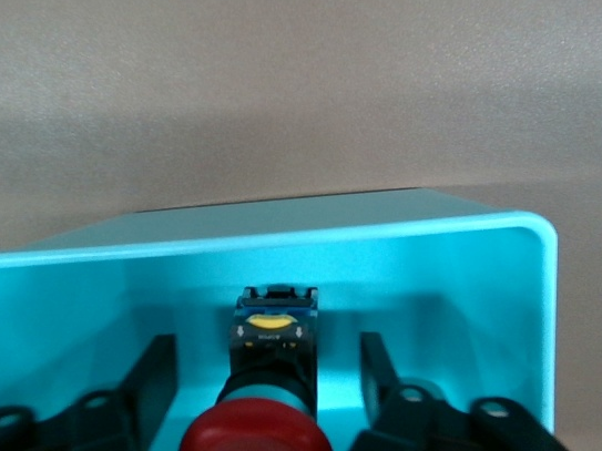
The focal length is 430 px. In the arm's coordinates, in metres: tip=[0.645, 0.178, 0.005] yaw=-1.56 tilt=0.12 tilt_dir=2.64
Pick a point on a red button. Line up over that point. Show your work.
Red button: at (262, 431)
Where the gripper would land: (272, 337)
Offset right in the picture ≈ 0.008 m, after correcting for the viewing angle (in raw pixels, the point is left of the landing spot)
Offset up in the picture ≈ 0.024 m, after correcting for the viewing angle (in raw pixels, the point is below the landing spot)
Picture right, in the arm's axes = (cos(yaw), sin(yaw)) = (cos(-1.56), sin(-1.56)) = (0.011, -1.000)
Picture up, in the arm's axes = (-sin(yaw), cos(yaw)) = (1.000, 0.011)
Move = offset right × picture right + offset up × picture up = 0.008 × (0.011, -1.000) + 0.024 × (1.000, 0.011) = (0.024, -0.008) m
New position = tip + move = (0.645, 0.178) + (0.024, -0.008) = (0.669, 0.170) m
Distance to move = √(0.024² + (-0.008)²) = 0.025 m
Lined up before moving (within 0.02 m)? 0.025 ≥ 0.02, so no
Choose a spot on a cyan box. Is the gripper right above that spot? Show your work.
Cyan box: at (437, 274)
Where the gripper would land: (272, 337)
Offset right in the picture ≈ 0.065 m
Offset up in the picture ≈ 0.028 m
Picture right, in the arm's axes = (cos(yaw), sin(yaw)) = (cos(-1.56), sin(-1.56)) = (0.011, -1.000)
Picture up, in the arm's axes = (-sin(yaw), cos(yaw)) = (1.000, 0.011)
Move = offset right × picture right + offset up × picture up = 0.065 × (0.011, -1.000) + 0.028 × (1.000, 0.011) = (0.029, -0.065) m
New position = tip + move = (0.645, 0.178) + (0.029, -0.065) = (0.674, 0.113) m
Distance to move = √(0.029² + (-0.065)²) = 0.071 m
Lined up (within 0.02 m)? 0.071 ≥ 0.02, so no
